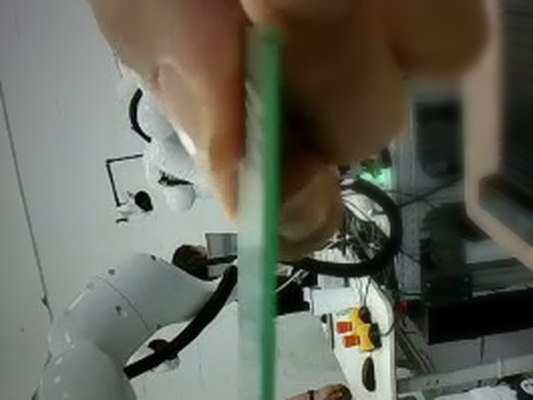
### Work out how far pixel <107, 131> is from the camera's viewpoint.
4.87 m

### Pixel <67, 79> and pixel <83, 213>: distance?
0.98 m

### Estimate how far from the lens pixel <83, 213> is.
5.04 m

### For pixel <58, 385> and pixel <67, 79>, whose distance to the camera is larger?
Pixel <67, 79>

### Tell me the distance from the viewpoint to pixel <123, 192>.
4.38 m

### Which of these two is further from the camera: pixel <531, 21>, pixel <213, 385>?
Pixel <213, 385>

